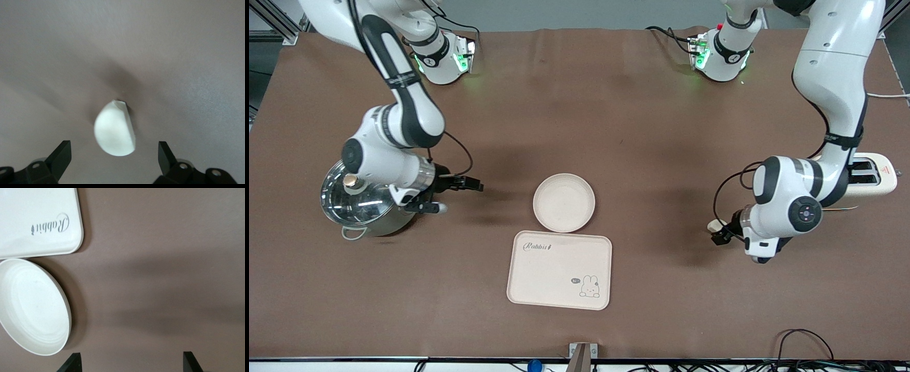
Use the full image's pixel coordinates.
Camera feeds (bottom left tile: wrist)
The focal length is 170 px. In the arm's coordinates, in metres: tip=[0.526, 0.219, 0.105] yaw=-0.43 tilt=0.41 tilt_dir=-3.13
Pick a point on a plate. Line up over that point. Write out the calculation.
Plate: at (30, 307)
Where the gripper would land: (161, 313)
Gap right in the image ≈ -0.280 m
Gap up in the image ≈ -0.025 m (measured in the arm's xy plane; from this camera angle, the point appears above the landing spot)
Image right, in the arm's axes = (cos(yaw), sin(yaw)) = (cos(-0.43), sin(-0.43)) = (0.909, -0.417)
Image up, in the arm's axes = (-sin(yaw), cos(yaw)) = (0.417, 0.909)
Move = gap right × image right + gap up × image up = -0.280 × (0.909, -0.417) + (-0.025) × (0.417, 0.909) = (-0.265, 0.094) m
Target = tip + move = (0.526, 0.219) + (-0.265, 0.094) = (0.261, 0.313) m
Distance to move = √((-0.265)² + 0.094²) = 0.281 m
Already lined up (within 0.02 m)? 0.281 ≥ 0.02, so no
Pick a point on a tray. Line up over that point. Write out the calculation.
Tray: at (35, 220)
Where the gripper would land: (161, 313)
Gap right in the image ≈ -0.217 m
Gap up in the image ≈ 0.140 m
Image right, in the arm's axes = (cos(yaw), sin(yaw)) = (cos(-0.43), sin(-0.43)) = (0.909, -0.417)
Image up, in the arm's axes = (-sin(yaw), cos(yaw)) = (0.417, 0.909)
Move = gap right × image right + gap up × image up = -0.217 × (0.909, -0.417) + 0.140 × (0.417, 0.909) = (-0.139, 0.218) m
Target = tip + move = (0.526, 0.219) + (-0.139, 0.218) = (0.387, 0.437) m
Distance to move = √((-0.139)² + 0.218²) = 0.259 m
Already lined up (within 0.02 m)? 0.259 ≥ 0.02, so no
